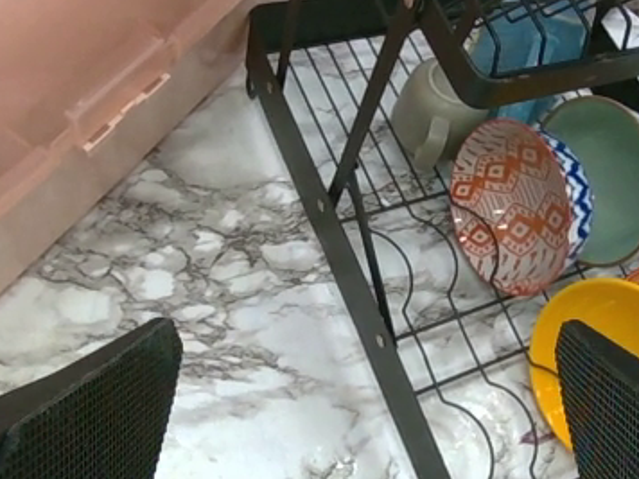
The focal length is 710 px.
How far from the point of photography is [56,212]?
434 mm

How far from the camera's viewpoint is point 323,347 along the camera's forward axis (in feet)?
1.532

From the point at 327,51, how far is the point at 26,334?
309 mm

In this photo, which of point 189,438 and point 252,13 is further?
point 252,13

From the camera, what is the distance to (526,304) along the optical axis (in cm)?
50.3

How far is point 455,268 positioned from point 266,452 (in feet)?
0.604

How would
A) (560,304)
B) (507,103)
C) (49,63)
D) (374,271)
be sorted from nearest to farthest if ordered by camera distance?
(507,103)
(49,63)
(374,271)
(560,304)

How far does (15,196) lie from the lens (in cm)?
36.4

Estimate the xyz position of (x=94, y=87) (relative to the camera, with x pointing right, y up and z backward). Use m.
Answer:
(-0.117, 0.080, -0.383)

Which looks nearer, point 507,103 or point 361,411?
point 507,103

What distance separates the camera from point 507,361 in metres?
0.480

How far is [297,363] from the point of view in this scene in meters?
0.459

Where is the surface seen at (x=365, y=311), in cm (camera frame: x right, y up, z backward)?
(2.8, -4.3, -42.2)

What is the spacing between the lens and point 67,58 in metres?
0.353

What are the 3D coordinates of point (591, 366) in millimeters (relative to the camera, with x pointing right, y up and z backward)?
(48, -23, -119)

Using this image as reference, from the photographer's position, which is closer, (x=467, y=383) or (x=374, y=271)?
(x=374, y=271)

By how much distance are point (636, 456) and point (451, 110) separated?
1.323ft

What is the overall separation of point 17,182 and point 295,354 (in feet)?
0.640

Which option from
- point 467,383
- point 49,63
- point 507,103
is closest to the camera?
point 507,103

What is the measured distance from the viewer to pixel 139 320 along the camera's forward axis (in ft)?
1.500

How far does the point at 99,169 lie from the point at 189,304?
100 millimetres

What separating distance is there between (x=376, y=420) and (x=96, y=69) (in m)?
0.265

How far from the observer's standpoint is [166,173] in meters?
0.507
